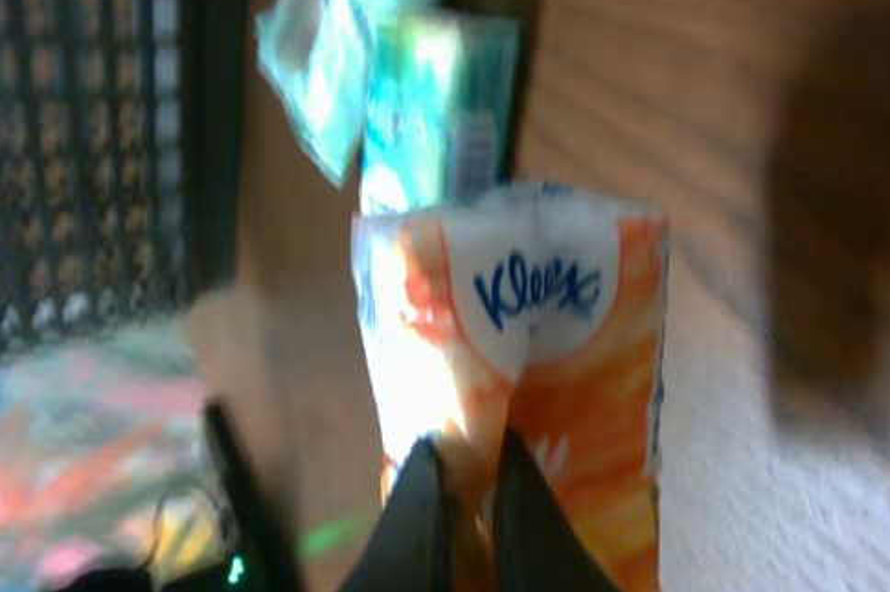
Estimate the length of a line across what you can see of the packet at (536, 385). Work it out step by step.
Real size ~ 4.6 cm
Endpoints: (371, 381), (660, 389)
Apparent size = sqrt((660 - 371)**2 + (389 - 381)**2) = 289 px
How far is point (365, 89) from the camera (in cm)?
23.7
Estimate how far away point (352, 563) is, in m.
0.359
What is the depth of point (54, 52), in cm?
34.9
